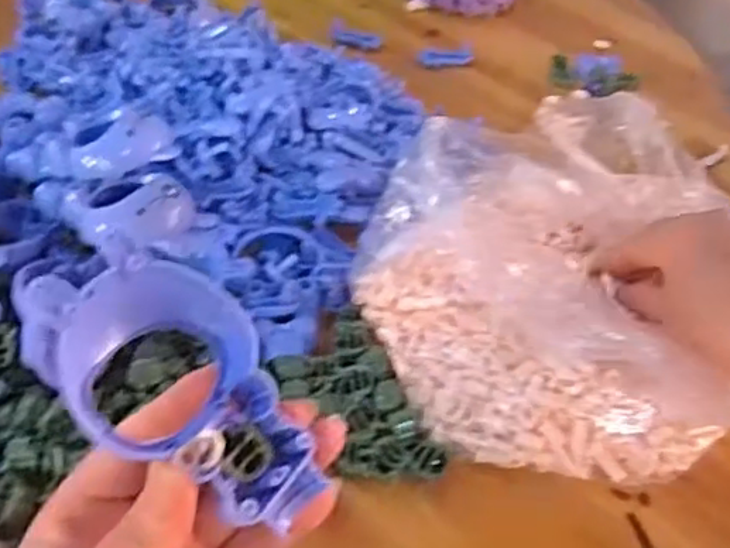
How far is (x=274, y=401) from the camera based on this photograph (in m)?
0.255

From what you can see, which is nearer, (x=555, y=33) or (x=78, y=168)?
(x=78, y=168)

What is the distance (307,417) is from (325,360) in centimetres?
13.8

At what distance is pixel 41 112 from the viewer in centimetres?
49.8

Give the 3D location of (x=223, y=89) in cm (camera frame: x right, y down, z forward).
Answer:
(-8.8, -11.5, 50.1)

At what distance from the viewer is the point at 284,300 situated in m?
0.417

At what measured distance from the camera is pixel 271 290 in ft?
1.375

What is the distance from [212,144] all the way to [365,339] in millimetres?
150

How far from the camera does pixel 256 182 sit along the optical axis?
47.7 cm

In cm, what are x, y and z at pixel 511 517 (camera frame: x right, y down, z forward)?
(6.6, 11.0, 35.9)

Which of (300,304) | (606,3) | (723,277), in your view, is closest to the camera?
(723,277)

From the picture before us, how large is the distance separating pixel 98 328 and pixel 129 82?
33.2 centimetres

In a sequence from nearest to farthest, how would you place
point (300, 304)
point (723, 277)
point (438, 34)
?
point (723, 277), point (300, 304), point (438, 34)

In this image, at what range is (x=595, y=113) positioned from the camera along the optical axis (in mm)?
446

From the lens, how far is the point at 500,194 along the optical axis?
0.417 meters

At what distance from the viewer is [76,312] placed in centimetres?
23.1

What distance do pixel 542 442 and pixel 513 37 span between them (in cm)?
39.2

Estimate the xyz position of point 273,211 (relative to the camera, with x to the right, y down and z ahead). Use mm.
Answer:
(-54, -37, 475)

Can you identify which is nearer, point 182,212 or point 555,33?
point 182,212

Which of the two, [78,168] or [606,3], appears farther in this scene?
[606,3]

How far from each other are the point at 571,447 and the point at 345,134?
0.244 meters

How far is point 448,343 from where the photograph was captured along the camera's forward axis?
0.389 meters

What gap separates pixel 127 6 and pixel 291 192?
0.249 metres
